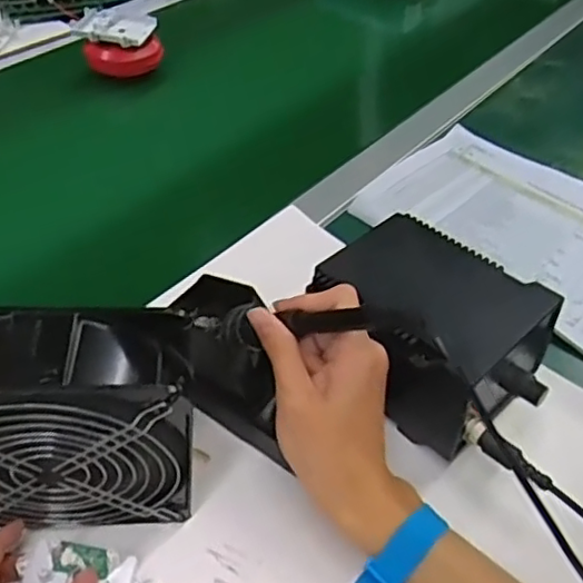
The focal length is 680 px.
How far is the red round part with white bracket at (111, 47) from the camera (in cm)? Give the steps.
Edges: (70, 26), (157, 26)
True size ≈ 10.5 cm
Size in pixels = 157 − 70 = 87 px
Depth = focal length × true size ÷ size in pixels = 680 × 10.5 ÷ 87 = 82.1 cm
